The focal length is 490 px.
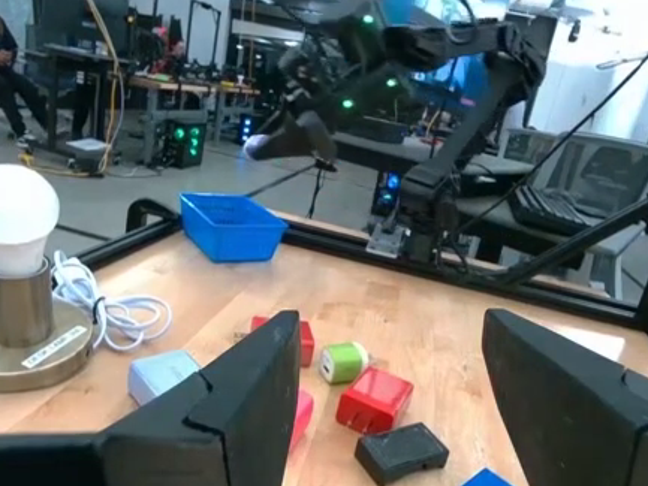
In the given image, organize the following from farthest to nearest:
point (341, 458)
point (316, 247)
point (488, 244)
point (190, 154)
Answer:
point (190, 154)
point (488, 244)
point (316, 247)
point (341, 458)

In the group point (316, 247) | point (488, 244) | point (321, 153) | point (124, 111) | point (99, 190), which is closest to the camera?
point (321, 153)

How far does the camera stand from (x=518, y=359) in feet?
0.28

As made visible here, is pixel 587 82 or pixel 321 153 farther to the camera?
pixel 587 82

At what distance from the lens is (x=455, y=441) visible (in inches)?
15.36

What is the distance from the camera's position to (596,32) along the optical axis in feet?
14.45

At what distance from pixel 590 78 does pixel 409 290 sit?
465.5 cm

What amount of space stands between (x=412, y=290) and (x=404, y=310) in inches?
2.97

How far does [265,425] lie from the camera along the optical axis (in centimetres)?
7.6

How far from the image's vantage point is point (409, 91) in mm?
607

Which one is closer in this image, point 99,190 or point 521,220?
point 521,220

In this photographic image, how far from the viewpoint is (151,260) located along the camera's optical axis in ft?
2.05

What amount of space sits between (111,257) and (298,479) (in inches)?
15.55

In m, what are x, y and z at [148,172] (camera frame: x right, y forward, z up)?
(-1.432, 4.033, 0.577)

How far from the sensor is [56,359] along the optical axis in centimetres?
37.0

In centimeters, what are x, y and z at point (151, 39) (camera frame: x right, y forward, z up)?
(-136.4, 388.7, 161.8)

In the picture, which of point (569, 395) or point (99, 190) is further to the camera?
point (99, 190)

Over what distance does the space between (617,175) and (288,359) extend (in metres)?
2.05

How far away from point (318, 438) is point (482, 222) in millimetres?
835

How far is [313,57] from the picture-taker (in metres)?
0.56

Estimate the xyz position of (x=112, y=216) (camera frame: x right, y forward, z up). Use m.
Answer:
(-1.303, 3.051, 0.167)

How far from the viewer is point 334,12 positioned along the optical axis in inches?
21.03

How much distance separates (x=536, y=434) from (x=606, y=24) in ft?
17.74
